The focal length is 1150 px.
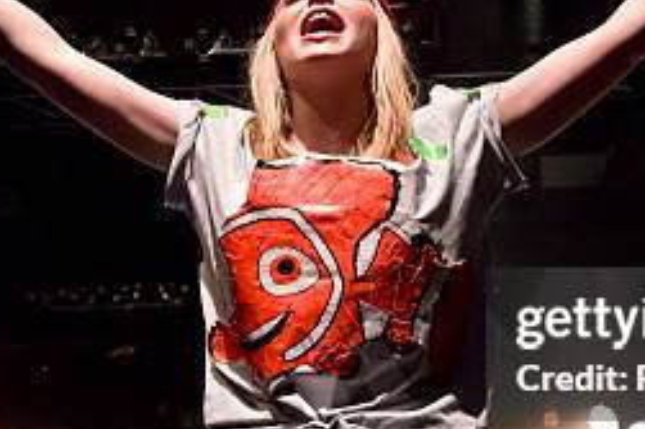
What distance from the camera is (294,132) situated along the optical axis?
1879 millimetres

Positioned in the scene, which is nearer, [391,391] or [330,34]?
[391,391]

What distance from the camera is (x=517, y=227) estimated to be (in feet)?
21.8

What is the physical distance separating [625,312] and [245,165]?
478 centimetres

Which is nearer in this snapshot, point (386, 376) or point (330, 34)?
point (386, 376)

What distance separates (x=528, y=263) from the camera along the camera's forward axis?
654 centimetres

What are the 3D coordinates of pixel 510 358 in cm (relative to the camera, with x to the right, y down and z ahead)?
(101, 77, 622)

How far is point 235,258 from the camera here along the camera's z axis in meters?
1.63

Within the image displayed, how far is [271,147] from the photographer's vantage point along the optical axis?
1.79m

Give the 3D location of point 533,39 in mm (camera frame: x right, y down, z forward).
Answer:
(955, -793, 5174)

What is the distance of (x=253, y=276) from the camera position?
161 cm

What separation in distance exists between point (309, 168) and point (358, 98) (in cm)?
22

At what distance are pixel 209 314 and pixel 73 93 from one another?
0.41m

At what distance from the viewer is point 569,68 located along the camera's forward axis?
5.63ft

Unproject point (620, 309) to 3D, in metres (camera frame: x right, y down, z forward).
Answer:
(1.60, 0.51, 6.17)

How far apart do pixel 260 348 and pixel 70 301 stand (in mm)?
5521

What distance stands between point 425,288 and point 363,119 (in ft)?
1.26

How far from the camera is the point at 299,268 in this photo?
5.21 feet

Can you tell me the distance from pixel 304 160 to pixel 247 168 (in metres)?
0.09

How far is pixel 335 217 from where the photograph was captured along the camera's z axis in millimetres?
1616
